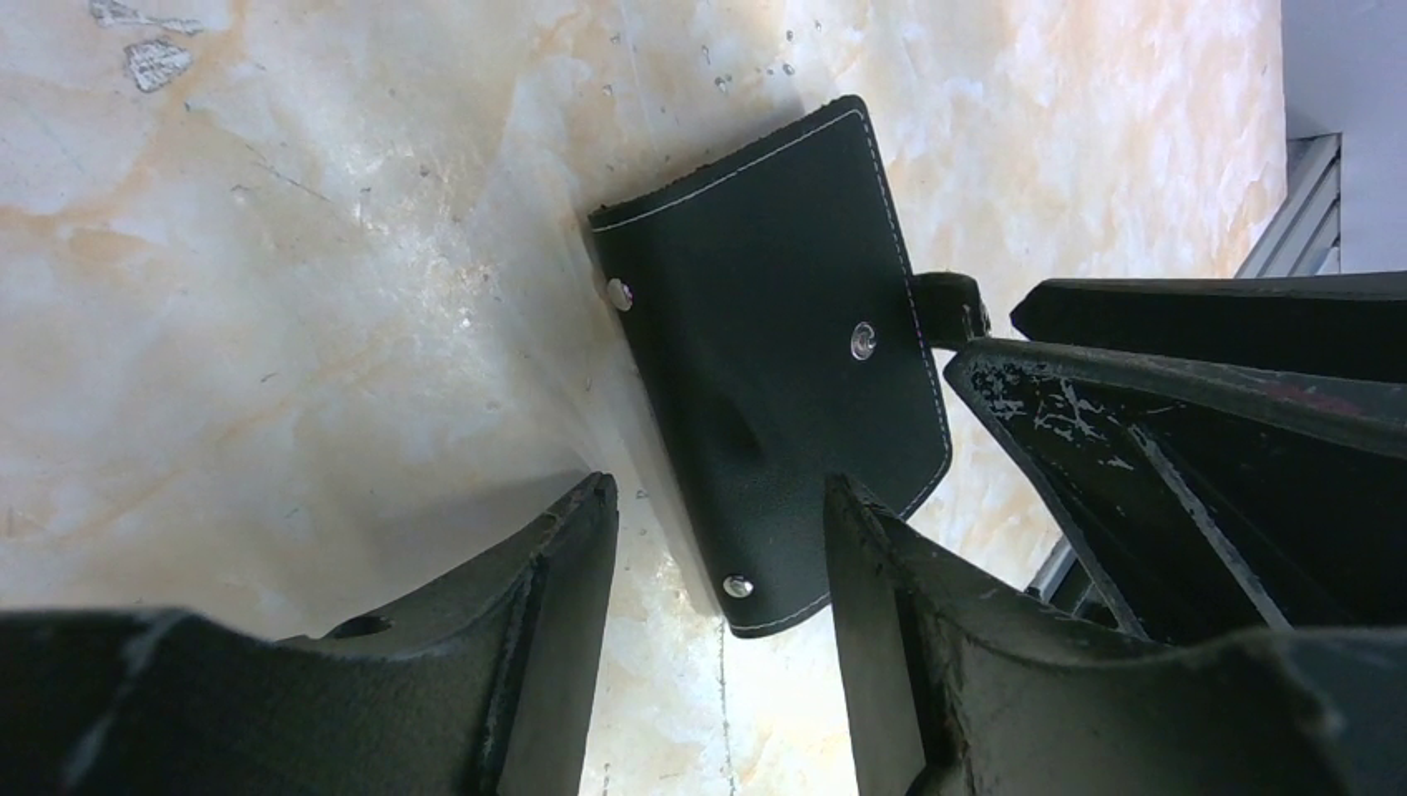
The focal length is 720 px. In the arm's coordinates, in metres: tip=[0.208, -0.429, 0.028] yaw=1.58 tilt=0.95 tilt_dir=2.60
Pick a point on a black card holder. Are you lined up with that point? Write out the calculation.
Black card holder: pixel (754, 257)
Spot straight below the gripper: (690, 483)
Offset right in the picture: about 0.010 m
Offset up in the picture: about 0.048 m
Picture right, in the arm's axes = (cos(yaw), sin(yaw)) = (cos(1.58), sin(1.58)) = (-0.009, 1.000)
Picture up, in the arm's axes = (-sin(yaw), cos(yaw)) = (-1.000, -0.009)
Move = offset right * picture right + offset up * picture up = 0.010 * (-0.009, 1.000) + 0.048 * (-1.000, -0.009) = (-0.048, 0.010) m
Goal = tip + move = (0.208, -0.429) + (-0.048, 0.010) = (0.160, -0.419) m
Distance to move = sqrt((-0.048)^2 + 0.010^2) = 0.049 m
Lined up (within 0.02 m)? 0.049 >= 0.02, so no
